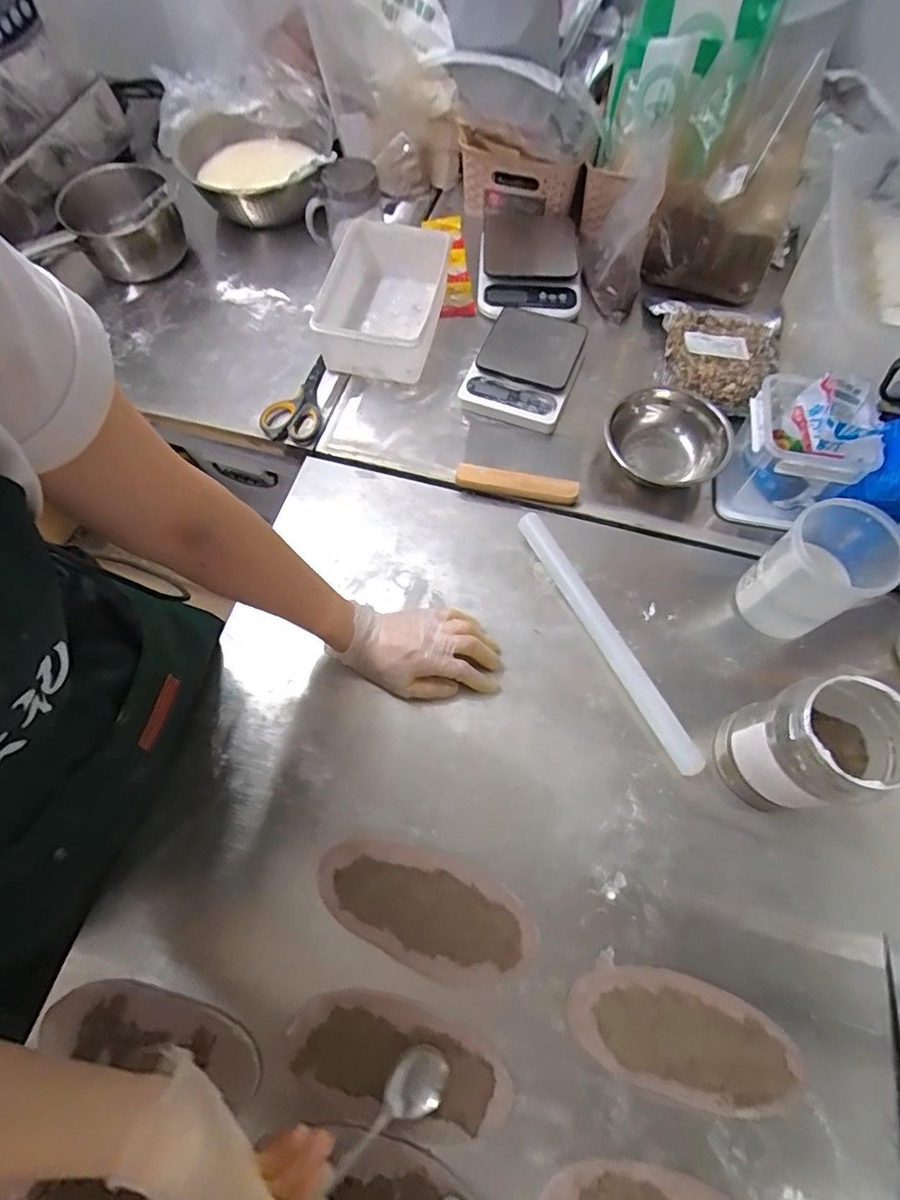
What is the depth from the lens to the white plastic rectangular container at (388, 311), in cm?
77.4
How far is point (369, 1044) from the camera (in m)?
0.446
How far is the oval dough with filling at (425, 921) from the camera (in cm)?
49.9
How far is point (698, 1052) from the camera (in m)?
0.455
